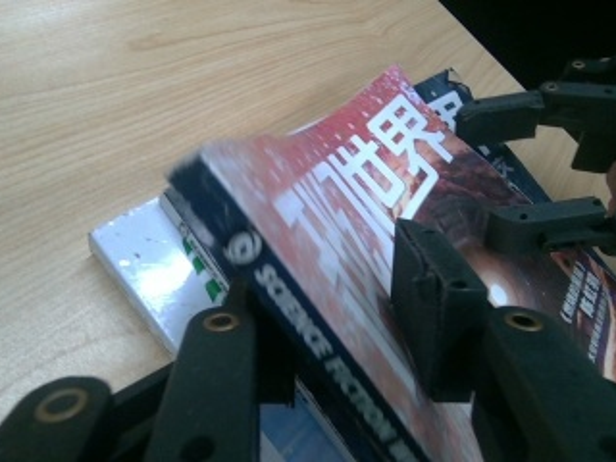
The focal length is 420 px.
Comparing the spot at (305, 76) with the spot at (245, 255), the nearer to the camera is the spot at (245, 255).
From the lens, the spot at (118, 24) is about 0.189 metres away.
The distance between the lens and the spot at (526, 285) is 0.173 metres.
